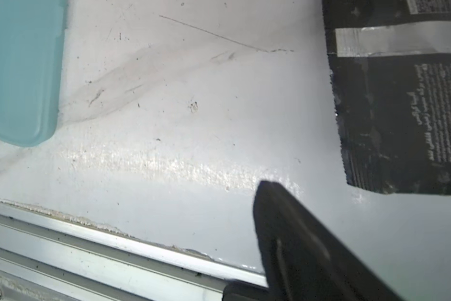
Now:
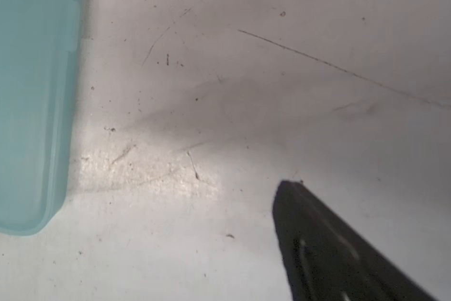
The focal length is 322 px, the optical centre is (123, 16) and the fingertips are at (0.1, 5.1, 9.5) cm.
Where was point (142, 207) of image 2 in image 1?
[108, 127]
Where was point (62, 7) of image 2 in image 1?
[52, 10]
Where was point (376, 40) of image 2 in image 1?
[232, 16]
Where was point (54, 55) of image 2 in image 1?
[47, 39]
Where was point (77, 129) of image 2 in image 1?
[66, 83]
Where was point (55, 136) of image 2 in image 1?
[48, 88]
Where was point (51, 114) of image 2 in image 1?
[46, 75]
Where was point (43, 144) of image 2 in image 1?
[42, 94]
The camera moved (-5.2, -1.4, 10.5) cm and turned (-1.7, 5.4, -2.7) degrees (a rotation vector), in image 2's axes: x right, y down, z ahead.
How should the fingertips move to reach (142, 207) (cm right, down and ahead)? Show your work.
Match in image 1: (108, 127)
Lens distortion: small
Without the rotation = (108, 127) rotated by (1.7, -5.4, 2.7) degrees = (73, 116)
Shift in y = 116 - 207 = -91 px
Pixels from centre = 116 - 16 = 100 px
Depth = (focal length * move down - pixels from centre * move ahead) / shift = (322 * (-1.4) - 100 * 10.5) / (-91) = (-450.8 - 1050) / (-91) = -1500.8 / (-91) = 16.5 cm
Right of the camera: about 1.0 cm
Down from the camera: about 9.1 cm
From the fingertips = (right, down, depth) - fingertips = (1.0, 9.1, 16.5) - (0.1, 5.1, 9.5) = (0.9, 4.0, 7.0) cm
Between the fingers? no
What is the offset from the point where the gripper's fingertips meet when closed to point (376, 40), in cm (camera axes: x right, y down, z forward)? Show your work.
Match in image 1: (232, 16)
Lens distortion: small
Without the rotation = (232, 16) rotated by (1.7, -5.4, 2.7) degrees = (199, 11)
Shift in x = 199 - 376 = -177 px
Pixels from centre = 199 - 123 = 76 px
Depth = (focal length * move right - pixels from centre * move ahead) / shift = (322 * (-5.2) - 76 * 10.5) / (-177) = (-1674.4 - 798) / (-177) = -2472.4 / (-177) = 14.0 cm
Right of the camera = (x - centre x) * depth / focal length = (376 - 123) * 14.0 / 322 = 11.0 cm
Down from the camera = (y - centre y) * depth / focal length = (40 - 16) * 14.0 / 322 = 1.0 cm
From the fingertips = (right, down, depth) - fingertips = (11.0, 1.0, 14.0) - (0.1, 5.1, 9.5) = (10.9, -4.1, 4.5) cm
Between the fingers? no
